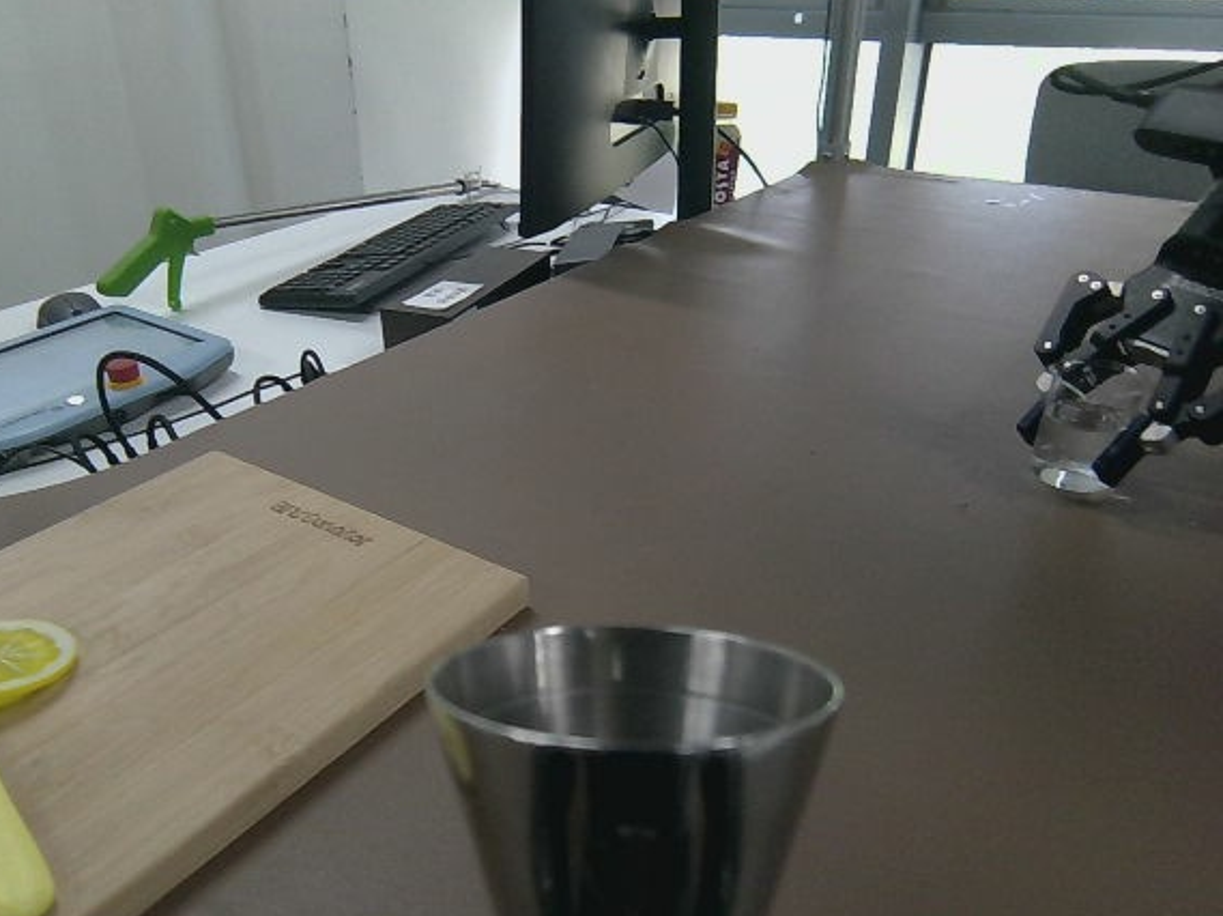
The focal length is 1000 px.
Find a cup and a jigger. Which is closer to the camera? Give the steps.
Cup: pixel (1090, 401), depth ~ 53.8 cm
Jigger: pixel (632, 766), depth ~ 12.8 cm
Comparison: 12.8 < 53.8
Closer to the camera: jigger
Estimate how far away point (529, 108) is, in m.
0.881
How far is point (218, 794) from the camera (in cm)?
36.0
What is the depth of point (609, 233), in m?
1.230
